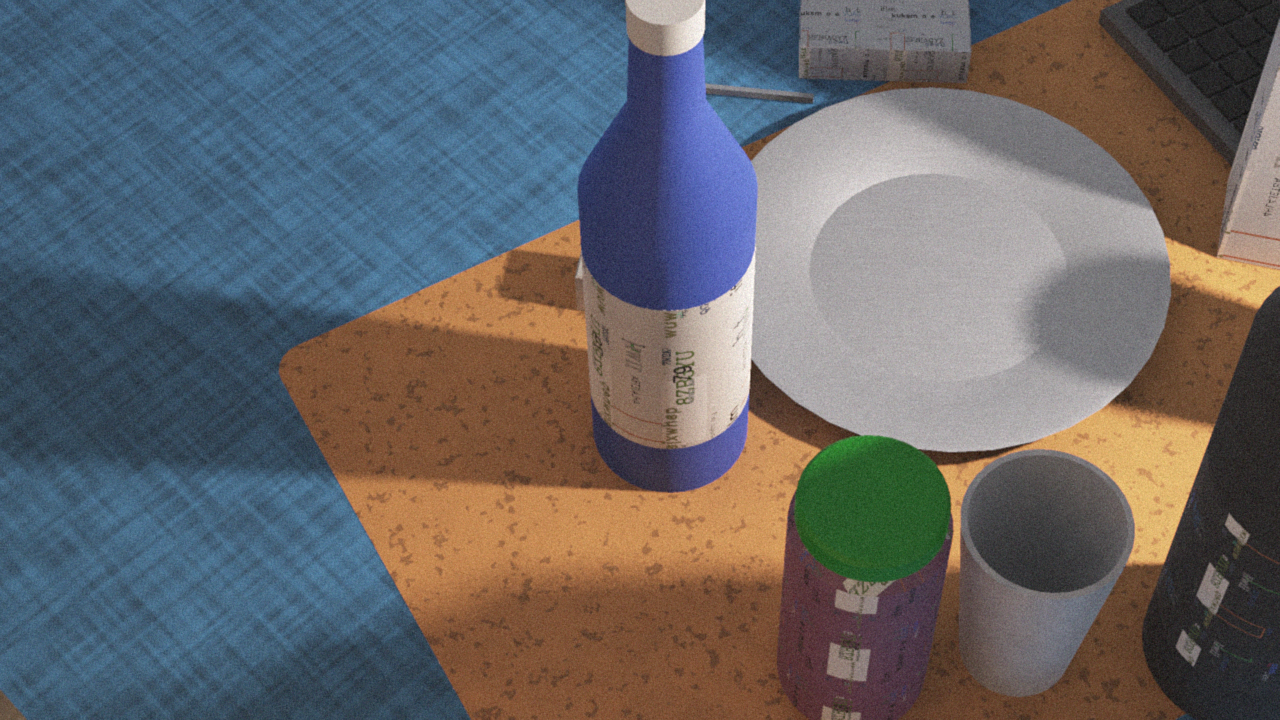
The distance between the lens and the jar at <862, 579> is 87 cm.
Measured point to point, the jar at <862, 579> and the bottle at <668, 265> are 15 cm apart.
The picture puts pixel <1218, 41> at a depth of 119 cm.
